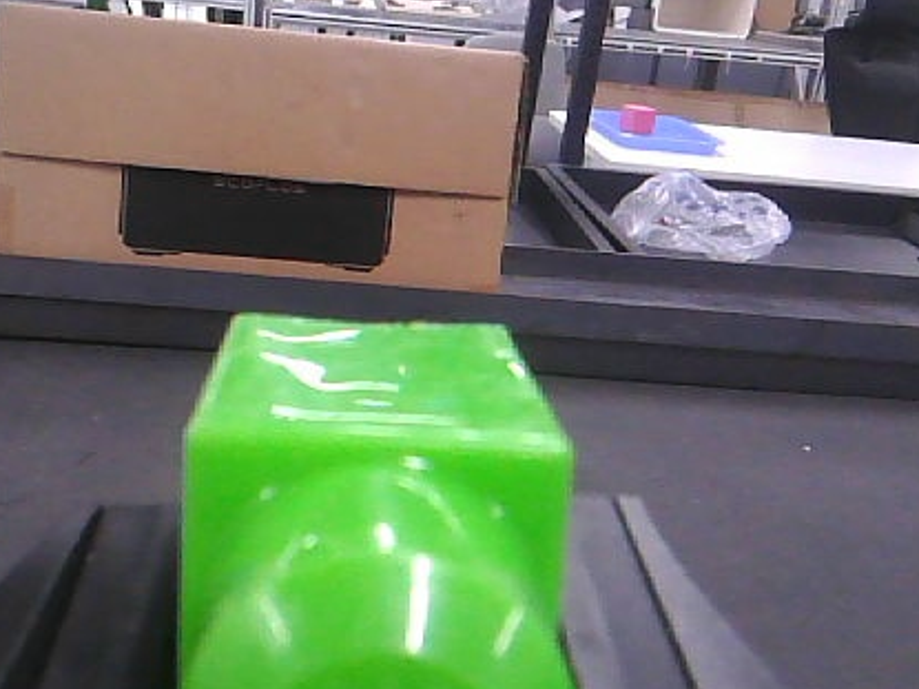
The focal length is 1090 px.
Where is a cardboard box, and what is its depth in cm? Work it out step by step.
Pixel: (193, 145)
Edge pixels: (237, 271), (260, 30)
Span in the image = √((260 − 237)² + (271 − 30)²) = 242 px
Actual span ≈ 20.9 cm
Depth = focal length × actual span ÷ span in the image = 1090 × 20.9 ÷ 242 = 94.1 cm
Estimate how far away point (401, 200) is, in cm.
96.2
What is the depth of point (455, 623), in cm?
7.5
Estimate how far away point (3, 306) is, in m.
0.939
